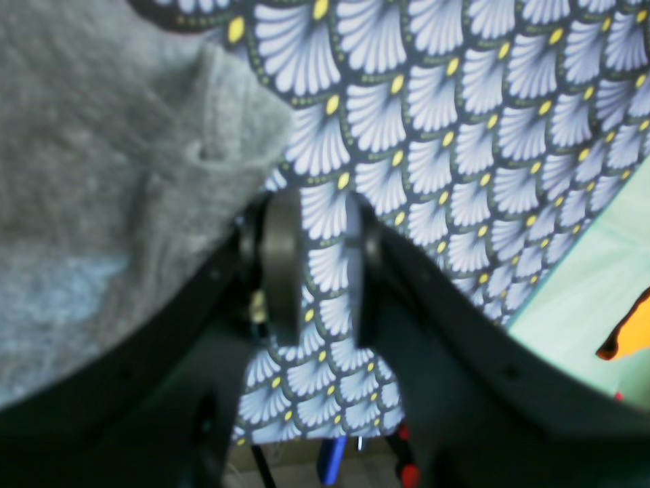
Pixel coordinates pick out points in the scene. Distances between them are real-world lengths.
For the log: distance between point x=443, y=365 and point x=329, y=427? 18.3 cm.
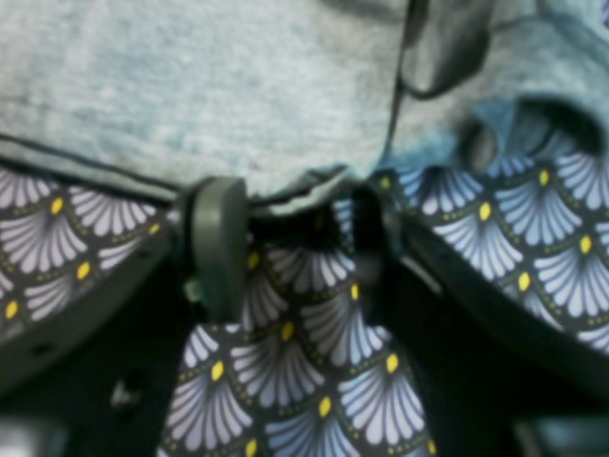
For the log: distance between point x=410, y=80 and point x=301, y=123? 4.2 cm.
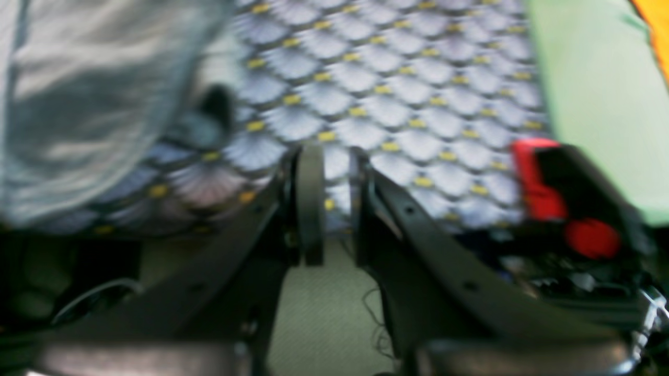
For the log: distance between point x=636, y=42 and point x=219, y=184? 42.6 cm.
